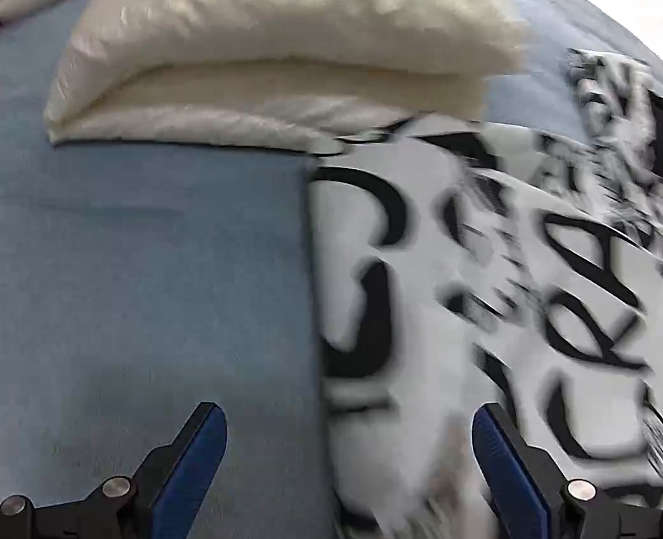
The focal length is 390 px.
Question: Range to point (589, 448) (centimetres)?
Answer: 15.0

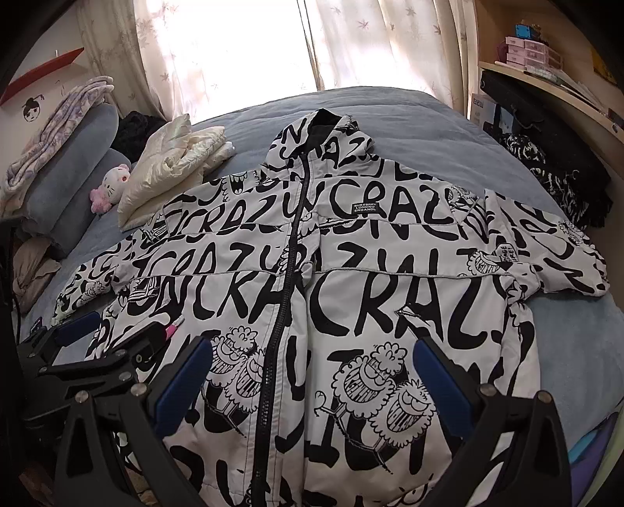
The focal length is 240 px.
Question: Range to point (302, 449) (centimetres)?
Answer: 15.0

